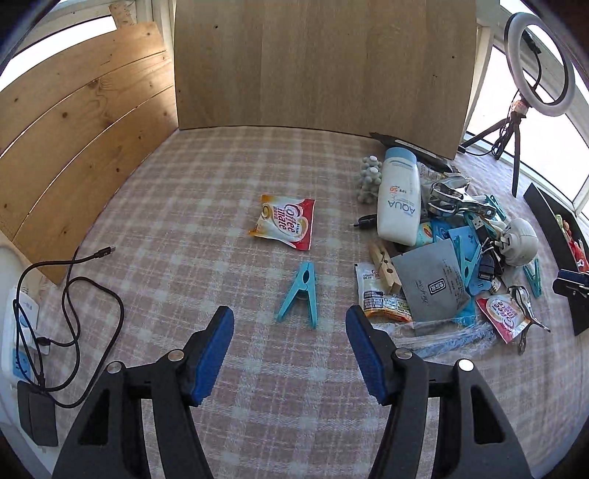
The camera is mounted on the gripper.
deeper of the peg seen at column 300, row 293 and the checked cloth seen at column 206, row 206	The checked cloth
excess range of the spot at pixel column 175, row 240 relative to the spot at pixel column 437, row 277	47 millimeters
distance camera to the spot at pixel column 473, row 223	190 millimeters
the spot at pixel column 291, row 421 z distance from camera	123 millimeters
depth order the spot at pixel column 105, row 338 vs the spot at pixel column 362, row 109 - farther	The spot at pixel column 362, row 109
the spot at pixel column 399, row 290 depth (from camera)	174 millimeters
3D dist the peg seen at column 300, row 293 to the spot at pixel column 291, row 421	98 millimeters
